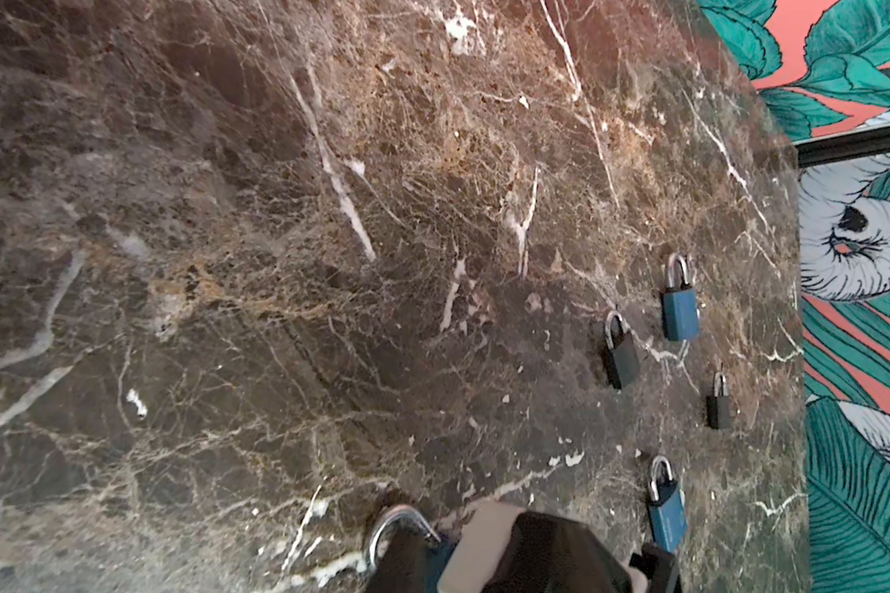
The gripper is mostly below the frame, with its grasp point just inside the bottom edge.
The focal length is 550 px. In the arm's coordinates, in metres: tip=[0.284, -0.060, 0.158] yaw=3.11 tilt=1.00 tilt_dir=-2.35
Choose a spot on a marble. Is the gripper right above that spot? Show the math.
Marble: at (231, 98)
Going straight down, the gripper lands at: (166, 458)
Offset right in the image: about 0.009 m
Offset up in the image: about 0.126 m
Image right, in the arm's axes = (cos(yaw), sin(yaw)) = (cos(3.11), sin(3.11)) = (-1.000, 0.032)
Image up, in the arm's axes = (-sin(yaw), cos(yaw)) = (-0.032, -1.000)
Move = offset right * image right + offset up * image up = 0.009 * (-1.000, 0.032) + 0.126 * (-0.032, -1.000) = (-0.013, -0.126) m
Goal = tip + move = (0.284, -0.060) + (-0.013, -0.126) = (0.271, -0.186) m
Distance to move = sqrt((-0.013)^2 + (-0.126)^2) = 0.127 m
Lined up (within 0.02 m)? 0.127 >= 0.02, so no
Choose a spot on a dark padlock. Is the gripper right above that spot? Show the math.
Dark padlock: at (680, 307)
Going straight down, the gripper lands at: (166, 458)
Offset right in the image: about 0.386 m
Offset up in the image: about 0.071 m
Image right, in the arm's axes = (cos(yaw), sin(yaw)) = (cos(3.11), sin(3.11)) = (-1.000, 0.032)
Image up, in the arm's axes = (-sin(yaw), cos(yaw)) = (-0.032, -1.000)
Move = offset right * image right + offset up * image up = 0.386 * (-1.000, 0.032) + 0.071 * (-0.032, -1.000) = (-0.388, -0.059) m
Goal = tip + move = (0.284, -0.060) + (-0.388, -0.059) = (-0.104, -0.119) m
Distance to move = sqrt((-0.388)^2 + (-0.059)^2) = 0.392 m
Lined up (within 0.02 m)? 0.392 >= 0.02, so no
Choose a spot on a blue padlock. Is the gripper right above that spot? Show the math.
Blue padlock: at (669, 522)
Going straight down, the gripper lands at: (166, 458)
Offset right in the image: about 0.355 m
Offset up in the image: about -0.084 m
Image right, in the arm's axes = (cos(yaw), sin(yaw)) = (cos(3.11), sin(3.11)) = (-1.000, 0.032)
Image up, in the arm's axes = (-sin(yaw), cos(yaw)) = (-0.032, -1.000)
Move = offset right * image right + offset up * image up = 0.355 * (-1.000, 0.032) + (-0.084) * (-0.032, -1.000) = (-0.352, 0.095) m
Goal = tip + move = (0.284, -0.060) + (-0.352, 0.095) = (-0.068, 0.035) m
Distance to move = sqrt((-0.352)^2 + 0.095^2) = 0.365 m
Lined up (within 0.02 m)? 0.365 >= 0.02, so no
